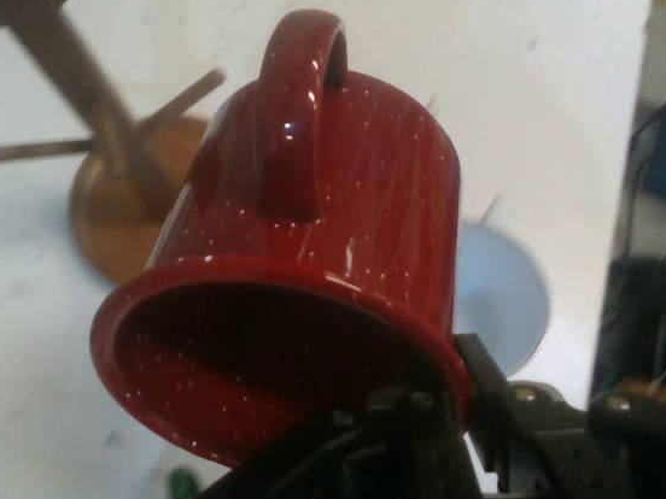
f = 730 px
Find the distance between the spot at (566, 21) and the camera. No need to be exact. Tell me briefly.
=> 591 mm.
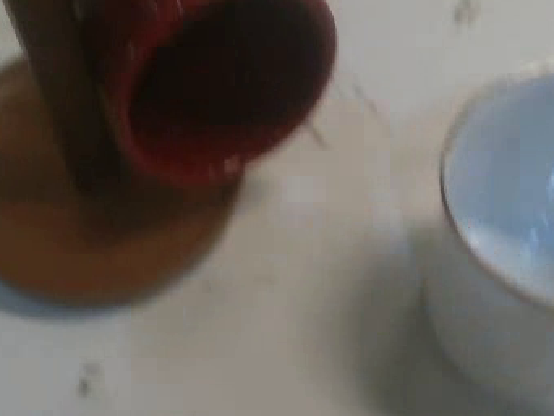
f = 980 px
Find the distance between the red mug at pixel (203, 52) and the camera. No need to be exact. Tell me briefly.
=> 449 mm.
